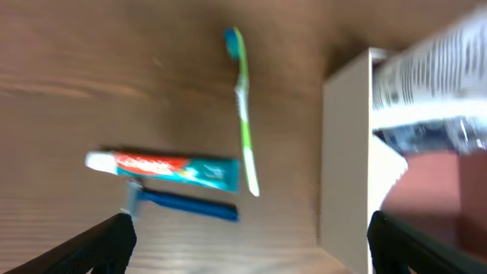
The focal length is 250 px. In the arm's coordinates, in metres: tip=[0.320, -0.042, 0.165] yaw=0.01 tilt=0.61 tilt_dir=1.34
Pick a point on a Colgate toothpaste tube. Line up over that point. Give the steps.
Colgate toothpaste tube: pixel (203, 172)
Spot straight below the gripper: (216, 190)
Error right in the image ≈ -0.015 m
Error up in the image ≈ 0.020 m
Image right, in the arm's axes = (cos(yaw), sin(yaw)) = (cos(0.01), sin(0.01)) = (1.000, 0.010)
Image up, in the arm's axes = (-sin(yaw), cos(yaw)) = (-0.010, 1.000)
Move = error right · image right + error up · image up = -0.015 · (1.000, 0.010) + 0.020 · (-0.010, 1.000) = (-0.015, 0.020) m
Goal = tip + move = (0.320, -0.042) + (-0.015, 0.020) = (0.305, -0.022) m
Length of the move = √((-0.015)² + 0.020²) = 0.025 m
Lined up before moving (within 0.02 m)? 0.025 ≥ 0.02, so no
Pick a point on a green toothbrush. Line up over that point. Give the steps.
Green toothbrush: pixel (236, 46)
Spot straight below the gripper: (216, 190)
Error right in the image ≈ 0.017 m
Error up in the image ≈ 0.163 m
Image right, in the arm's axes = (cos(yaw), sin(yaw)) = (cos(0.01), sin(0.01)) = (1.000, 0.010)
Image up, in the arm's axes = (-sin(yaw), cos(yaw)) = (-0.010, 1.000)
Move = error right · image right + error up · image up = 0.017 · (1.000, 0.010) + 0.163 · (-0.010, 1.000) = (0.015, 0.163) m
Goal = tip + move = (0.320, -0.042) + (0.015, 0.163) = (0.335, 0.121) m
Length of the move = √(0.015² + 0.163²) = 0.164 m
Lined up before moving (within 0.02 m)? 0.164 ≥ 0.02, so no
